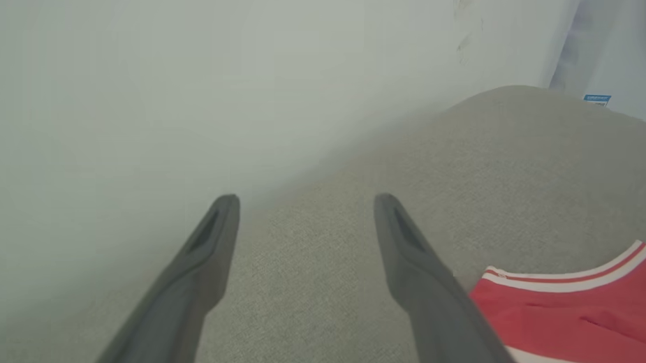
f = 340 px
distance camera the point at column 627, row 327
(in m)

Its depth is about 0.222 m.

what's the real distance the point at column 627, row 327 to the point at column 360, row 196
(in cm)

approx 25.6 cm

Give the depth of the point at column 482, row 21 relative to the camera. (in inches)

Estimated at 27.9 in.

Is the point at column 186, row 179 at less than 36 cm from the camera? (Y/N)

N

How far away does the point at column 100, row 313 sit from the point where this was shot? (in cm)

I'd estimate 31.0 cm.

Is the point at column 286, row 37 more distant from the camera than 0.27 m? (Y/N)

Y

